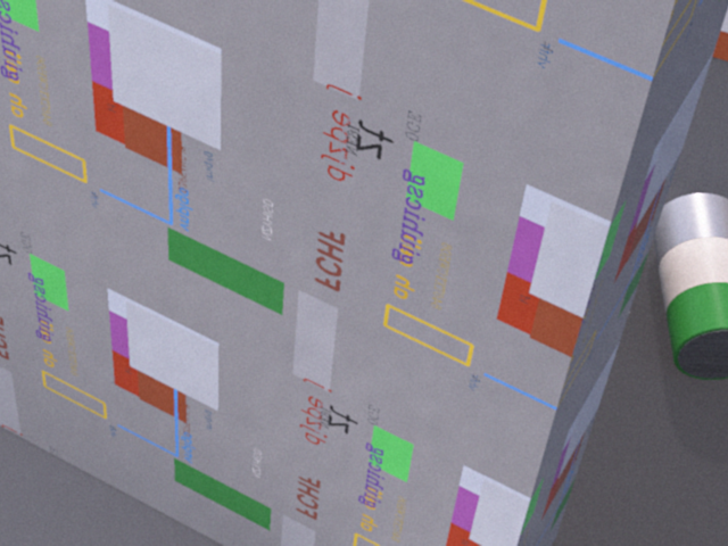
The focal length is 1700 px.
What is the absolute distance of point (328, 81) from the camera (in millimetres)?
299

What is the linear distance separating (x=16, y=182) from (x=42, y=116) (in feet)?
0.092

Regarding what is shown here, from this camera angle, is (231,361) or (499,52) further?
(231,361)

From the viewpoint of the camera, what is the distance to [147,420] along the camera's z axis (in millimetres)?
421

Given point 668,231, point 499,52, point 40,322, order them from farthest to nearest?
1. point 668,231
2. point 40,322
3. point 499,52

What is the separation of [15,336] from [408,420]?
11.7cm

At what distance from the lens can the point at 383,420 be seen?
36.7 centimetres

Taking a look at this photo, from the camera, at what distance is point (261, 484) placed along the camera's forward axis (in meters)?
0.415

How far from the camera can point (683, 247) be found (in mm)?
495

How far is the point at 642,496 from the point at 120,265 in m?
0.172

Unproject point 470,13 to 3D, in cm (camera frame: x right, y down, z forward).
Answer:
(1.7, -4.1, 27.1)

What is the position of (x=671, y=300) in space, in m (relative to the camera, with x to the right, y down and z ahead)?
(0.089, 0.008, 0.491)

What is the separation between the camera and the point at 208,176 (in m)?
0.337

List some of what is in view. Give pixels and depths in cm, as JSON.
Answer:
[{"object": "battery", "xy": [708, 288], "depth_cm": 48.3}]

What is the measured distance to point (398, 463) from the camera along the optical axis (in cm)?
37.6

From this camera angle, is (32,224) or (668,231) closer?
(32,224)

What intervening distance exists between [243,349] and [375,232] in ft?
0.213

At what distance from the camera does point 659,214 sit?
350mm
